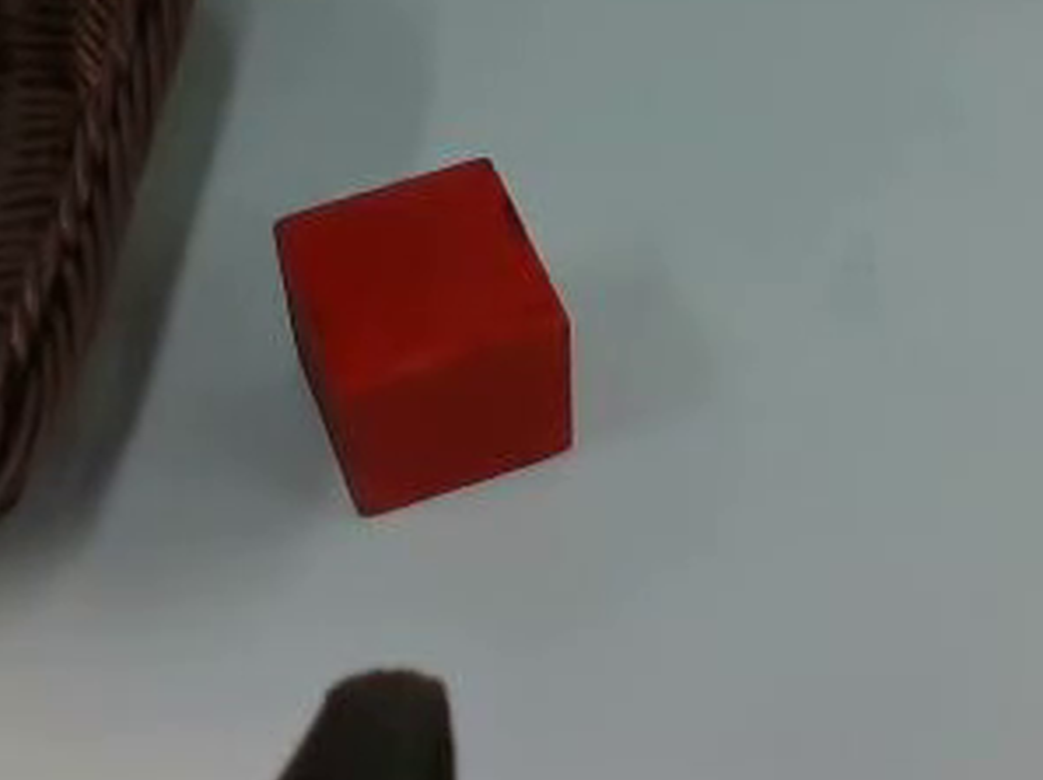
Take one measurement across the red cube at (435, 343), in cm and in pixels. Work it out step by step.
Physical span: about 6.6 cm
Edge pixels: (385, 187), (480, 480)
Span in pixels = sqrt((480 - 385)^2 + (480 - 187)^2) = 308 px
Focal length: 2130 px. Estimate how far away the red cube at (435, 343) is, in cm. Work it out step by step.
Depth = focal length * physical span / span in pixels = 2130 * 6.6 / 308 = 45.6 cm
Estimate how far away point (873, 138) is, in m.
0.52
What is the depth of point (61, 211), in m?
0.43
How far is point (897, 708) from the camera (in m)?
0.42
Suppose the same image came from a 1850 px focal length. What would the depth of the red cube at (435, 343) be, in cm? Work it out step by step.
Depth = focal length * physical span / span in pixels = 1850 * 6.6 / 308 = 39.6 cm
